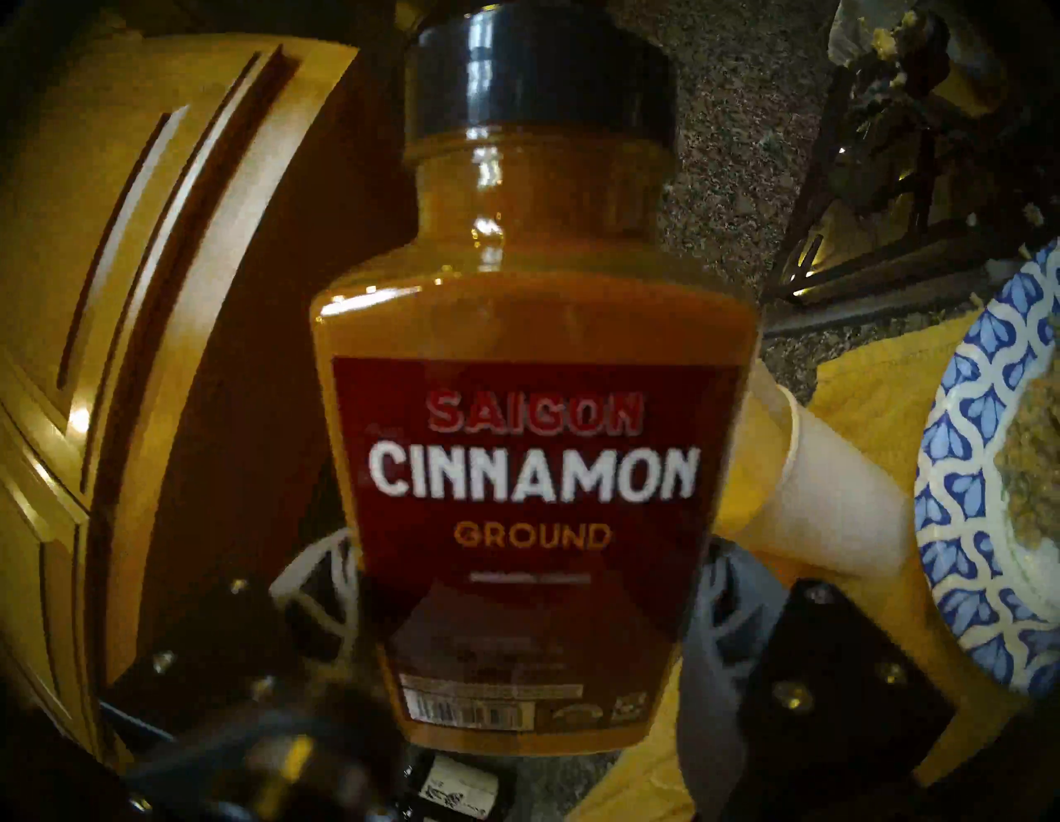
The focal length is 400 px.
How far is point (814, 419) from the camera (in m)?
0.181
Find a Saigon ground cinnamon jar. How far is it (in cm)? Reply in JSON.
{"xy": [531, 378], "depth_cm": 6.2}
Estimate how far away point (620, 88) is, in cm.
6.0
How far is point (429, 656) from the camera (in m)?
0.084
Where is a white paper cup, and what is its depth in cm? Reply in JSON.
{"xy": [837, 515], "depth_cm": 17.4}
